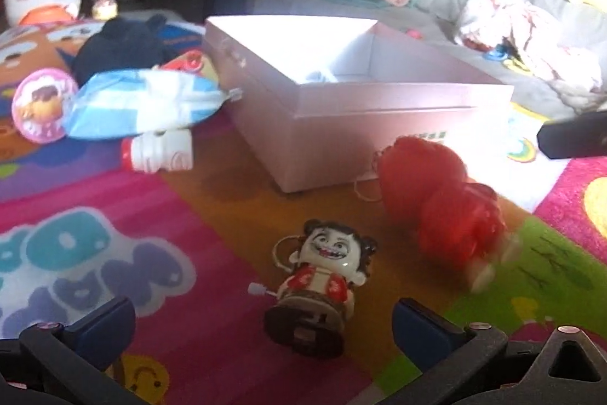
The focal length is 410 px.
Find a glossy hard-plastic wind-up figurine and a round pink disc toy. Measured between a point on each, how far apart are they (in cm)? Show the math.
Glossy hard-plastic wind-up figurine: pixel (318, 284), depth ≈ 15.0 cm
Round pink disc toy: pixel (44, 106), depth ≈ 26.5 cm
Difference in the image plane ≈ 20.6 cm
Depth difference = 26.5 − 15.0 = 11.5 cm
Distance = √(difference in the image plane² + depth difference²) = √(20.6² + 11.5²) = 23.6 cm
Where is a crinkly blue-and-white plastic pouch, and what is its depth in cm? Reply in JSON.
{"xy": [145, 103], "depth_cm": 23.9}
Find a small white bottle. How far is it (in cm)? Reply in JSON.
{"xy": [159, 158], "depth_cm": 24.2}
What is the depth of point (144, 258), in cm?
19.2
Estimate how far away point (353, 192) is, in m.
0.250
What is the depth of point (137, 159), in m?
0.240
